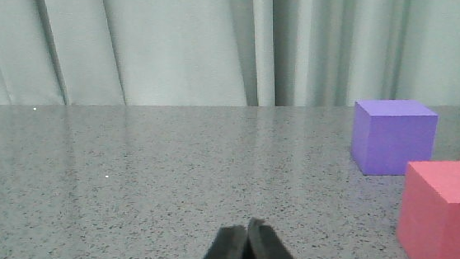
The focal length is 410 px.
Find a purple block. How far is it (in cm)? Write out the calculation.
Pixel: (393, 131)
Endpoints: (352, 137), (434, 137)
Span in pixels = 434 − 352 = 82 px
Physical span ≈ 8.0 cm
Depth = focal length × physical span / span in pixels = 410 × 8.0 / 82 = 40.0 cm
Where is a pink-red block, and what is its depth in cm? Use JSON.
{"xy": [453, 214], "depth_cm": 22.0}
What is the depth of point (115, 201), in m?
0.348
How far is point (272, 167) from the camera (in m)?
0.414
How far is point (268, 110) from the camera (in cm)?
61.8
